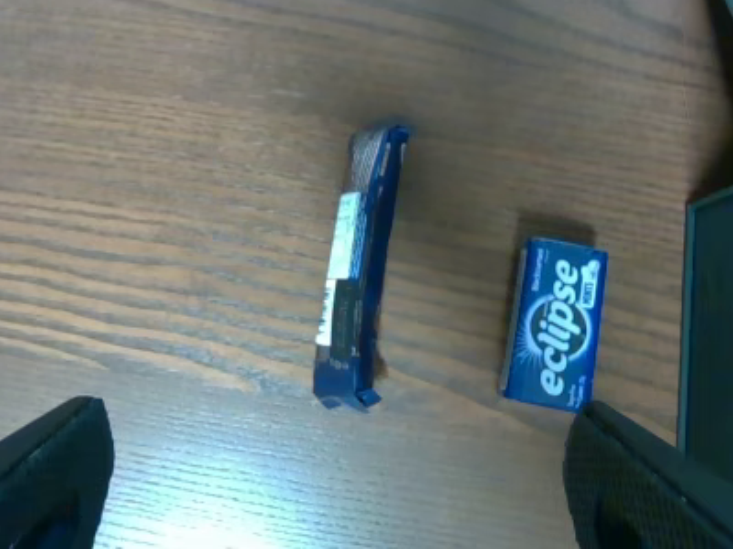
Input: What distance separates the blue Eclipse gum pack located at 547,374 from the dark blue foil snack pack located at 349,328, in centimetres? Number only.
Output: 9.2
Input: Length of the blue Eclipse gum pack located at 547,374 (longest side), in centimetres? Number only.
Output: 7.5
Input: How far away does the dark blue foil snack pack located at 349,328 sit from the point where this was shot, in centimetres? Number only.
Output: 26.8
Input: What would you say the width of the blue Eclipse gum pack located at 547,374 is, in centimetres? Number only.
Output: 3.9
